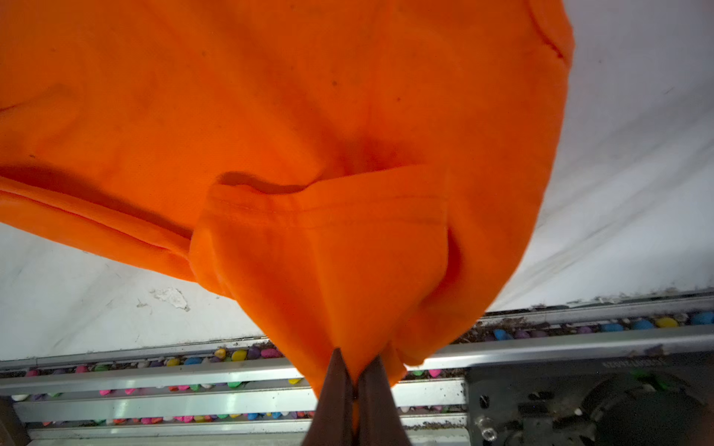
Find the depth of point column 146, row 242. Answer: 16.3cm.
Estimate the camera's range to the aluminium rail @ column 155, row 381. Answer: 21.2cm.
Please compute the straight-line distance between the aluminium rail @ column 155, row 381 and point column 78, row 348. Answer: 6.6cm.
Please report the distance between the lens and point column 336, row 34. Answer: 12.3cm.
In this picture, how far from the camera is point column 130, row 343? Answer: 19.9cm.
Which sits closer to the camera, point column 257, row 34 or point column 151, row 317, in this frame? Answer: Point column 257, row 34.
